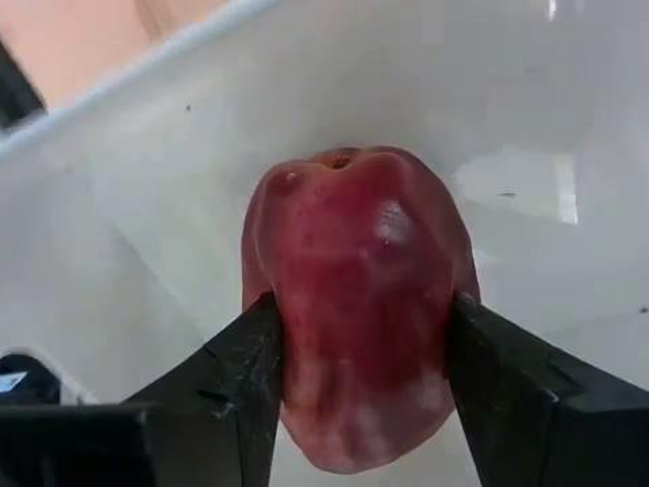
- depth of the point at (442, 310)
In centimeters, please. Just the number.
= 9.8
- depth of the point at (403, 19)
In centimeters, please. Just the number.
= 11.7
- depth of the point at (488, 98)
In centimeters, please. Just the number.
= 12.5
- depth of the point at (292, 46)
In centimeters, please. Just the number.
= 12.4
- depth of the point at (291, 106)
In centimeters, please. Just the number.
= 13.1
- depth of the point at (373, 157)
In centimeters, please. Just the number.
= 10.0
